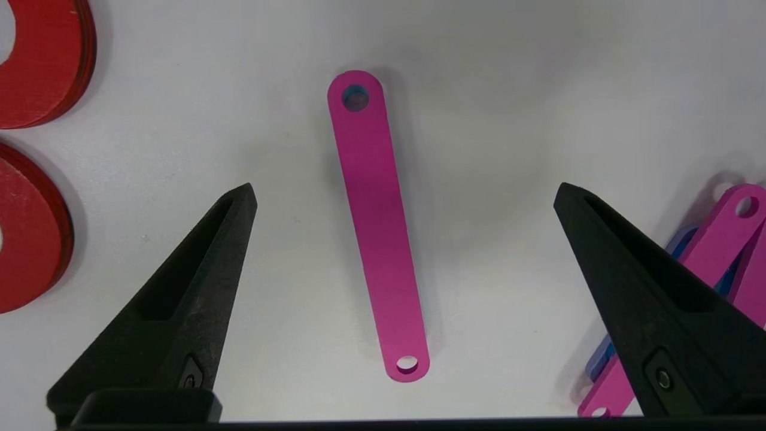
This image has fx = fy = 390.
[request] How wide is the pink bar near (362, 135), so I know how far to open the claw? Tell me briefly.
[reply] 0.8 in or so.
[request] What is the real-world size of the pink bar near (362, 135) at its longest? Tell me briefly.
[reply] Around 5.1 in long.
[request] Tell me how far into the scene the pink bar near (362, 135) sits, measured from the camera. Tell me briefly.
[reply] I'd estimate 5.5 in.
